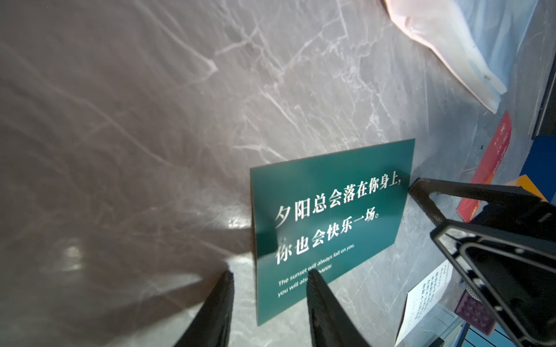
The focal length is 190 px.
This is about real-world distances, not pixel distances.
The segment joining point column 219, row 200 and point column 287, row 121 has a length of 0.046 m.
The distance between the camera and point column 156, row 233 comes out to 0.074 m.
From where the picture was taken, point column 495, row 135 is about 0.261 m away.
